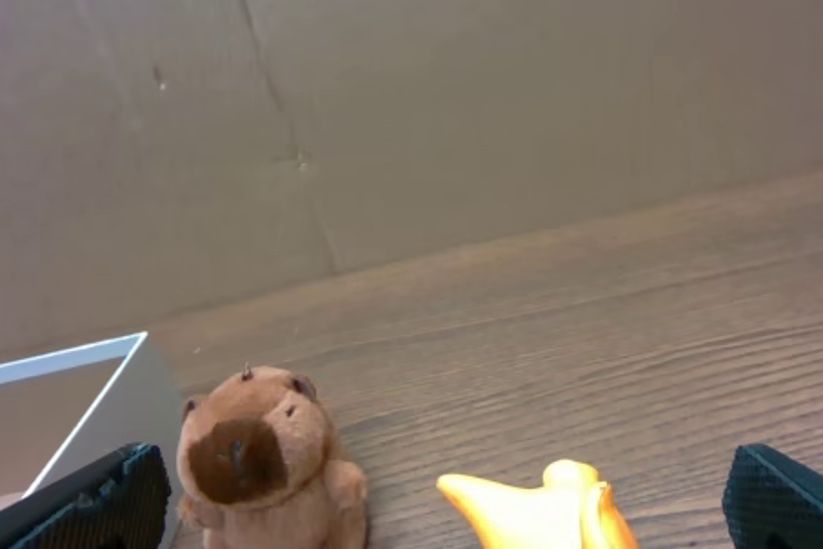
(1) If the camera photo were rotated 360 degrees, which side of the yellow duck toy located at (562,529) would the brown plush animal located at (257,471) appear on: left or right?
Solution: left
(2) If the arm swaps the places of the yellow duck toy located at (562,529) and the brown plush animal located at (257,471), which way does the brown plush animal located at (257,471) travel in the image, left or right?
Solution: right
